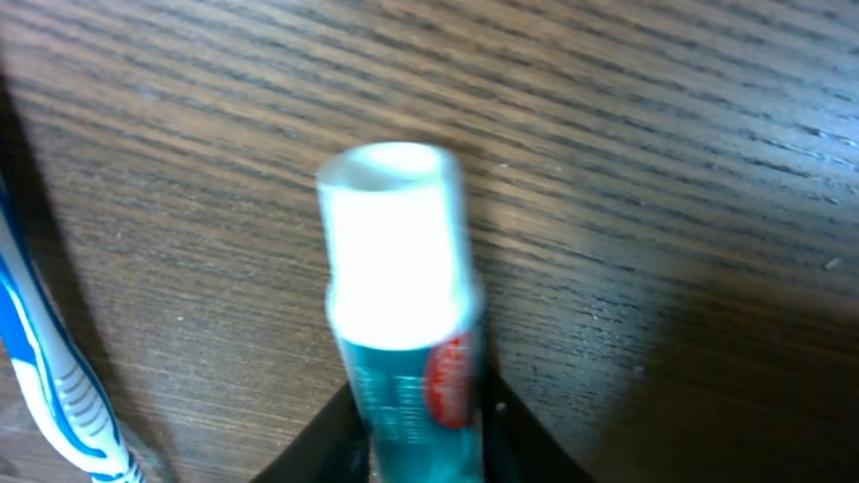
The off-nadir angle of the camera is 31 deg.
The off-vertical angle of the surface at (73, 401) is 22 deg.
